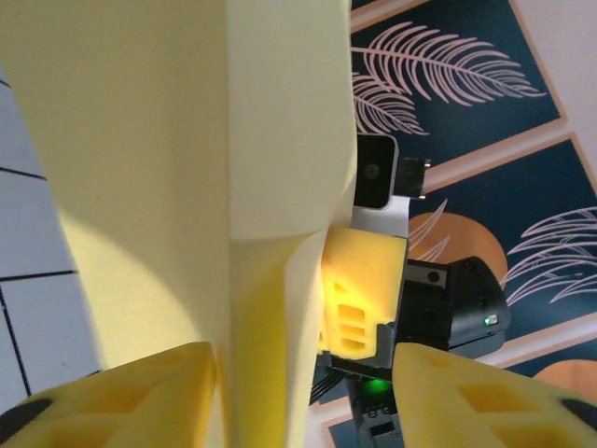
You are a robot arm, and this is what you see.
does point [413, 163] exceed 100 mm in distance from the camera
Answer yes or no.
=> yes
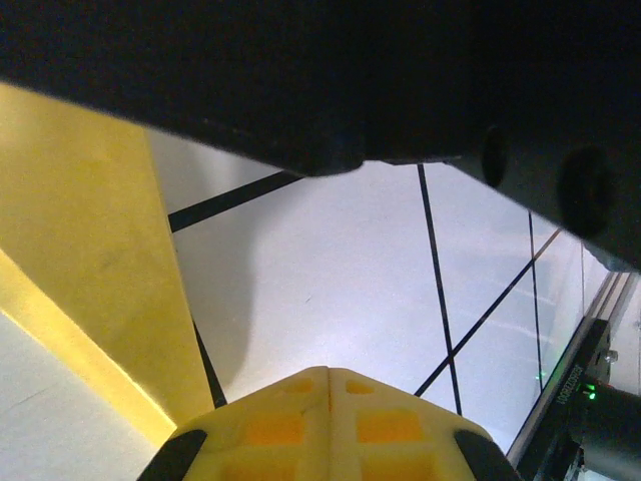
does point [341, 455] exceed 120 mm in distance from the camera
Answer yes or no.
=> no
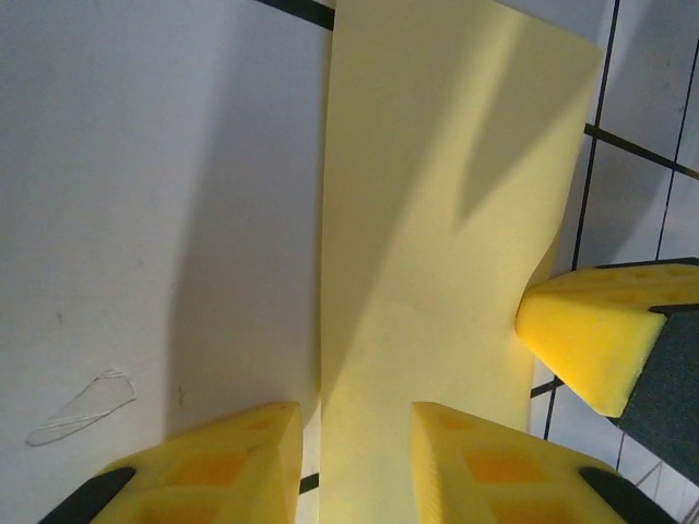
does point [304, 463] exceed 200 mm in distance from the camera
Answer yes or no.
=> no
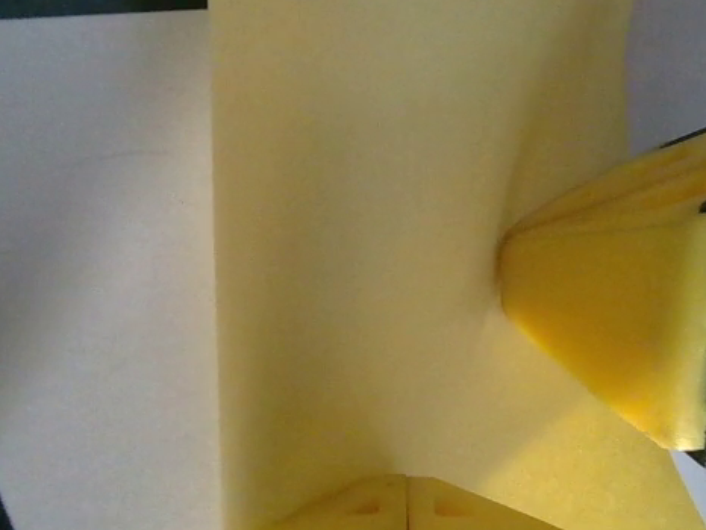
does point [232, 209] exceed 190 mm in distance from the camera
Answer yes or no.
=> no
